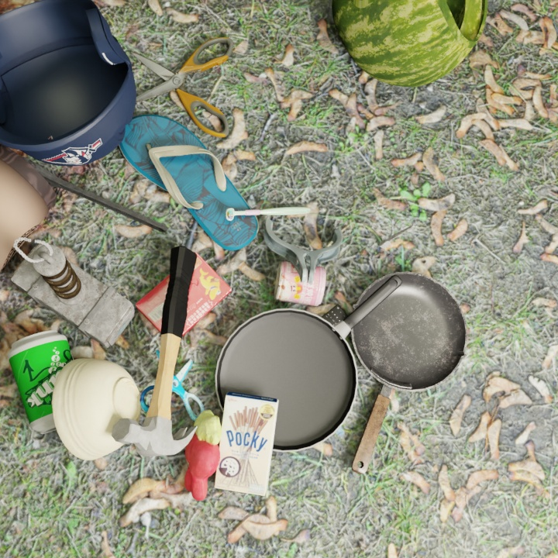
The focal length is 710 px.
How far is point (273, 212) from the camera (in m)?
1.198
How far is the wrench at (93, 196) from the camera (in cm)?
115.7
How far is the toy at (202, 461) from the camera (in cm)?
108.6
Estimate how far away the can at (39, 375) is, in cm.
107.1
